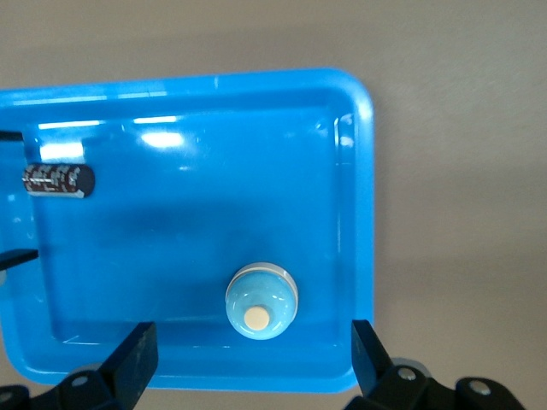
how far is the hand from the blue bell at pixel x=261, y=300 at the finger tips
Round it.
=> 10 cm
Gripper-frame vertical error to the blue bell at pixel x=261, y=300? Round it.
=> 3 cm down
